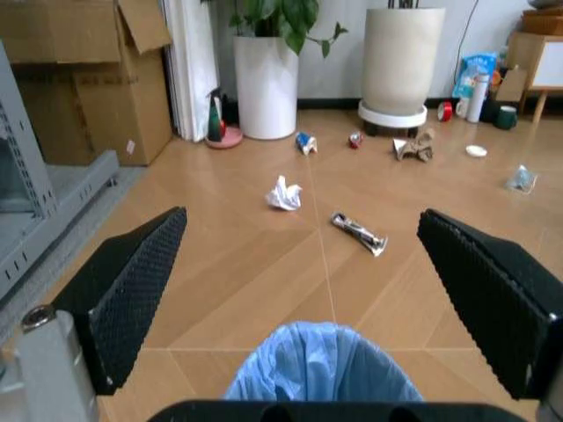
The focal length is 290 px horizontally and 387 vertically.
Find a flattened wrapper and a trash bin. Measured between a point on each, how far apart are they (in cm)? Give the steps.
Flattened wrapper: pixel (360, 233), depth ≈ 94.5 cm
Trash bin: pixel (321, 364), depth ≈ 37.9 cm
Gap across the image ≈ 23.3 cm
Depth gap = 94.5 - 37.9 = 56.6 cm
Total distance = sqrt(gap across the image^2 + depth gap^2) = sqrt(23.3^2 + 56.6^2) = 61.2 cm
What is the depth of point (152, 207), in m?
1.127
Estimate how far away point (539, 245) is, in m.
0.927
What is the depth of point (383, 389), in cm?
35.2
